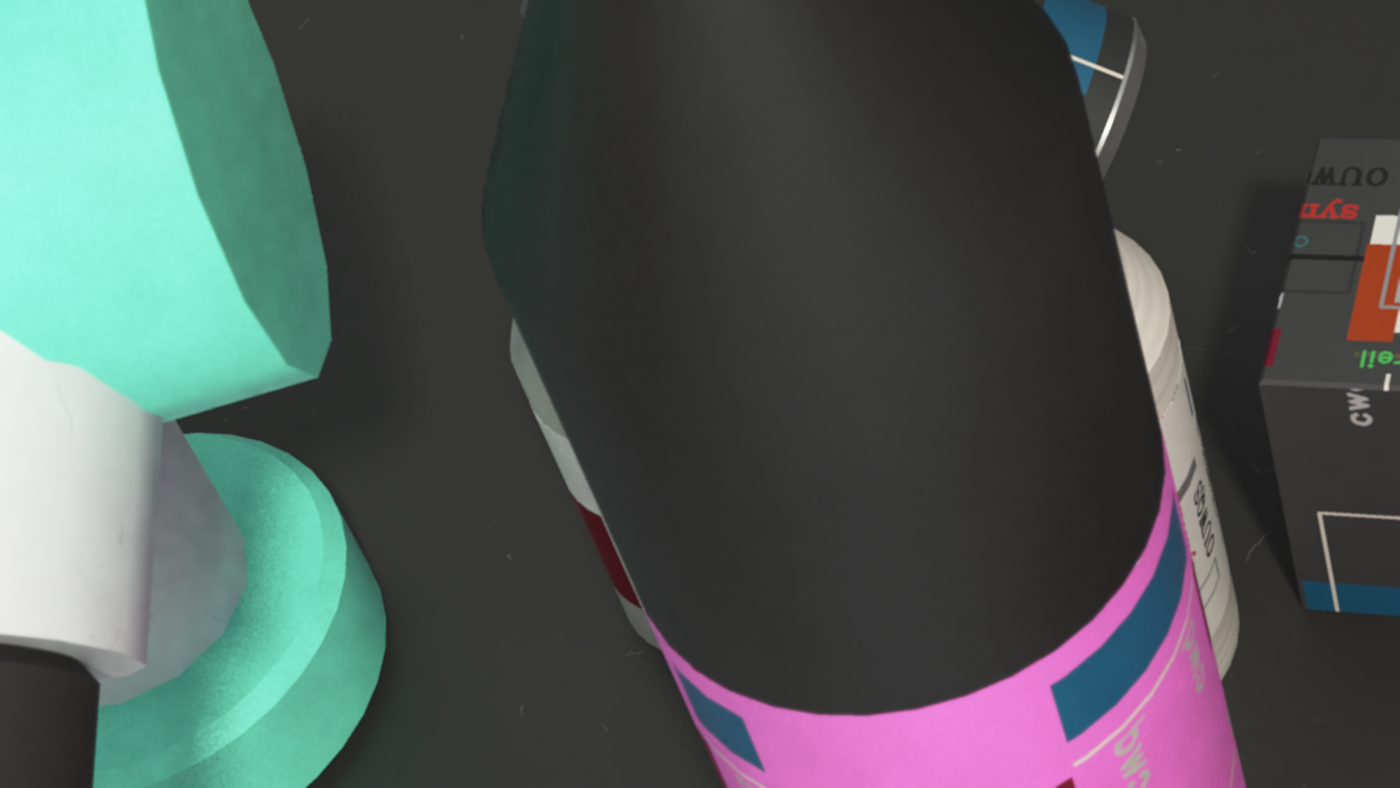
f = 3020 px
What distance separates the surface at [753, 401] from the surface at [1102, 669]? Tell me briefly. Roughly 91 mm.
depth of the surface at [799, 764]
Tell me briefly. Approximately 472 mm.
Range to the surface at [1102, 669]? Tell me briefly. I'd say 465 mm.
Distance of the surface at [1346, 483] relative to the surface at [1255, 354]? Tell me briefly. It comes to 92 mm.
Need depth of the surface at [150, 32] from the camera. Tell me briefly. Its depth is about 423 mm.
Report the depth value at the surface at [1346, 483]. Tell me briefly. 605 mm or so.
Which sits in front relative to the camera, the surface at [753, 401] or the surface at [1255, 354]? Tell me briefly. Looks like the surface at [753, 401].
